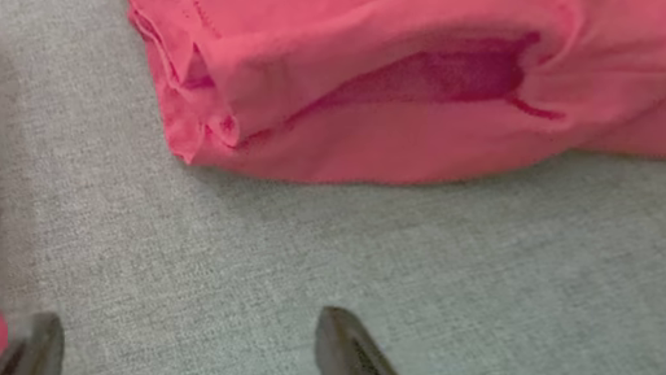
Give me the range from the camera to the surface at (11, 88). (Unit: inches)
8.3 inches from the camera.
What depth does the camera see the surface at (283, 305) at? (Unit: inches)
I'd say 6.6 inches.
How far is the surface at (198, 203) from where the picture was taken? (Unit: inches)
Somewhere near 7.3 inches.
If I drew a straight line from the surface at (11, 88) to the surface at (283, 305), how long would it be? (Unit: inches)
Estimated: 5.0 inches.
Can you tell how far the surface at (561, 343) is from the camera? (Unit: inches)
Estimated at 6.7 inches.
